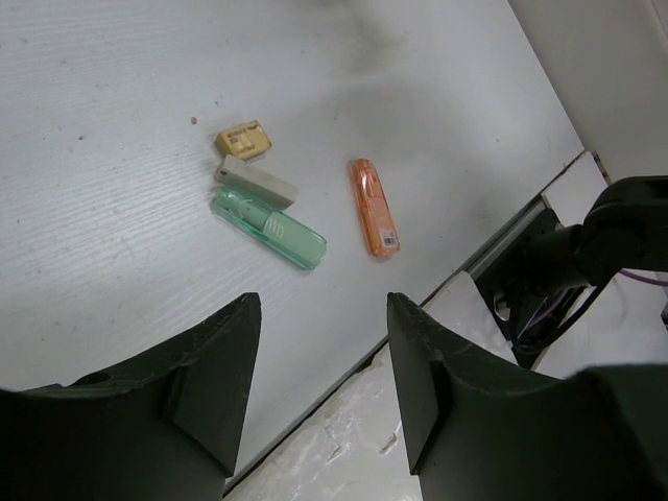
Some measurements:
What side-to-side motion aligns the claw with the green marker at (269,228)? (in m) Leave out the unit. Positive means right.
-0.039
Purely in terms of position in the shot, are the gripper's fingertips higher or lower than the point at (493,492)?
higher
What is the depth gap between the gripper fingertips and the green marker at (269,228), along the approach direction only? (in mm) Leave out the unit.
108
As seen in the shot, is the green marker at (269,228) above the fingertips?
yes
